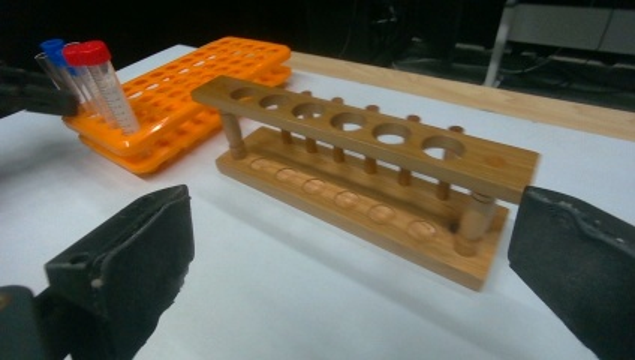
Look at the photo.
which nearer the spot at [533, 50] or the spot at [162, 26]: The spot at [162, 26].
less depth (the spot at [423, 159] vs the spot at [421, 183]): The spot at [423, 159].
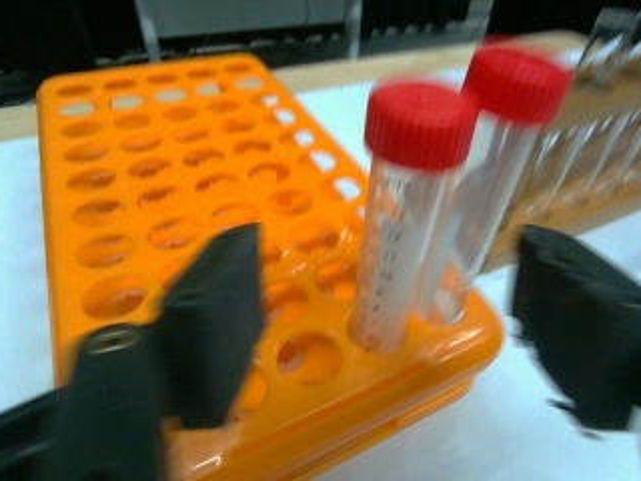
which nearer the spot at [269, 285] or the spot at [27, 373]: The spot at [269, 285].
less depth (the spot at [357, 35] vs the spot at [135, 195]): The spot at [135, 195].
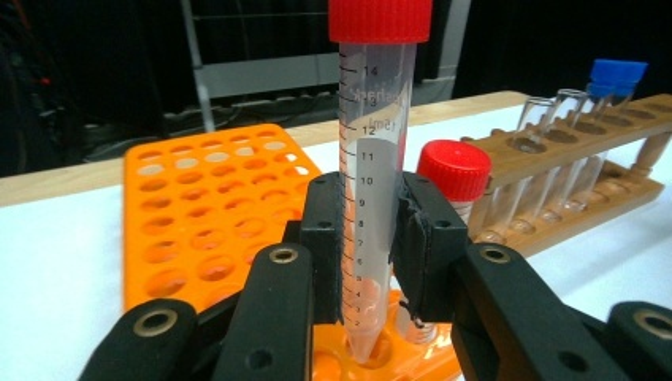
which nearer the spot at [612, 37] or the spot at [311, 99]: The spot at [612, 37].
less depth (the spot at [198, 270] vs the spot at [270, 70]): The spot at [198, 270].
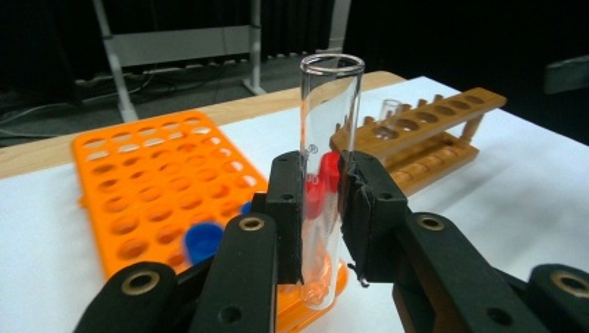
which nearer the spot at [473, 107] or the spot at [50, 20]: The spot at [473, 107].
less depth (the spot at [357, 20] vs the spot at [146, 86]): The spot at [357, 20].
